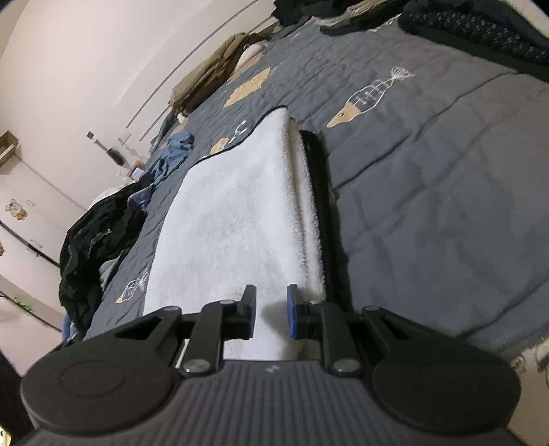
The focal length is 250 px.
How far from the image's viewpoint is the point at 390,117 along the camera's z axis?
0.230m

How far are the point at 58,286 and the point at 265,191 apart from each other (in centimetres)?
226.2

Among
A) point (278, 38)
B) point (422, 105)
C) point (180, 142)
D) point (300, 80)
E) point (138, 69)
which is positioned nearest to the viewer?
point (422, 105)

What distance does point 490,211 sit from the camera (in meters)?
0.122

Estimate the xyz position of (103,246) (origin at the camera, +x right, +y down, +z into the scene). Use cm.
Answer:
(-49.4, 4.7, 62.5)

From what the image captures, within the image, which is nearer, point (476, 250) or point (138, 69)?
point (476, 250)

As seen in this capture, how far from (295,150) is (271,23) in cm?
162.8

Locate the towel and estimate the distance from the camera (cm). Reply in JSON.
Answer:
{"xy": [233, 213], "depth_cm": 21.5}

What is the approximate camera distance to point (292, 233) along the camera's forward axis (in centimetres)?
16.1

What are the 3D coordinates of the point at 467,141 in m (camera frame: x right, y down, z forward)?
(0.156, -0.071, 0.151)

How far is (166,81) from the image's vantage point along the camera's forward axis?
1464 mm

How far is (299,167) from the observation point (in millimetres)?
232

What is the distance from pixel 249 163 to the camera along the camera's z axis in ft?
0.795

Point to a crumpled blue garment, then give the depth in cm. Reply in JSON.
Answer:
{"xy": [172, 154], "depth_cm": 80.0}

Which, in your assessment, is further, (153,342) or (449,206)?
(449,206)

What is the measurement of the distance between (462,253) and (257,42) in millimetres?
1550

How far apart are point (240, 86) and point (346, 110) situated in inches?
30.29

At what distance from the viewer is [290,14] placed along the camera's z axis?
1132 millimetres

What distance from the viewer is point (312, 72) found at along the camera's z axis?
1.488 ft
